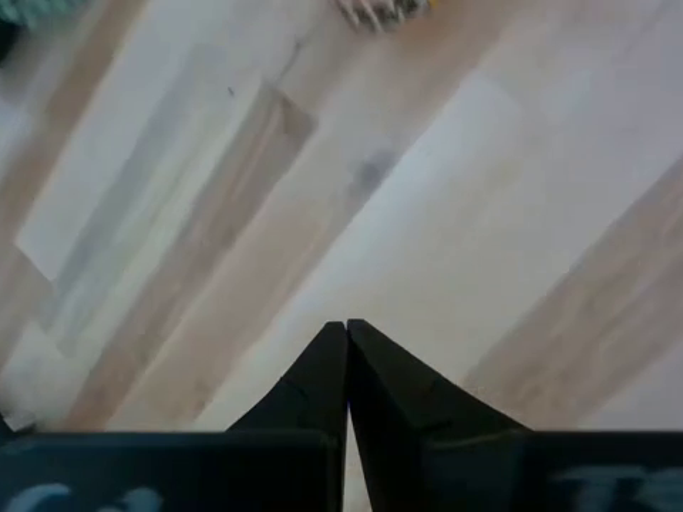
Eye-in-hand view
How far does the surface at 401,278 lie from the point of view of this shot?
About 224 millimeters
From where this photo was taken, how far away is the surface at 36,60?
About 282 millimeters
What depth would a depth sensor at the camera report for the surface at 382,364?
About 81 millimeters
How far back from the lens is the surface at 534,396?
About 210 millimeters
